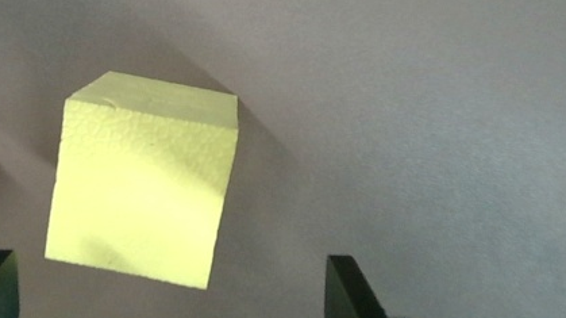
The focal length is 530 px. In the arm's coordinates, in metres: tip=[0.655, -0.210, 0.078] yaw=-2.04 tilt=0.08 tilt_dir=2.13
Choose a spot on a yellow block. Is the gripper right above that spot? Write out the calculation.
Yellow block: at (143, 180)
Spot straight below the gripper: (178, 252)
Gap right in the picture ≈ -0.011 m
Gap up in the picture ≈ 0.026 m
Picture right, in the arm's axes = (cos(yaw), sin(yaw)) = (cos(-2.04), sin(-2.04)) = (-0.452, -0.892)
Picture up, in the arm's axes = (-sin(yaw), cos(yaw)) = (0.892, -0.452)
Move = gap right * picture right + gap up * picture up = -0.011 * (-0.452, -0.892) + 0.026 * (0.892, -0.452) = (0.028, -0.002) m
New position = tip + move = (0.655, -0.210) + (0.028, -0.002) = (0.683, -0.212) m
Distance to move = sqrt(0.028^2 + (-0.002)^2) = 0.028 m
Lined up (within 0.02 m)? 0.028 >= 0.02, so no
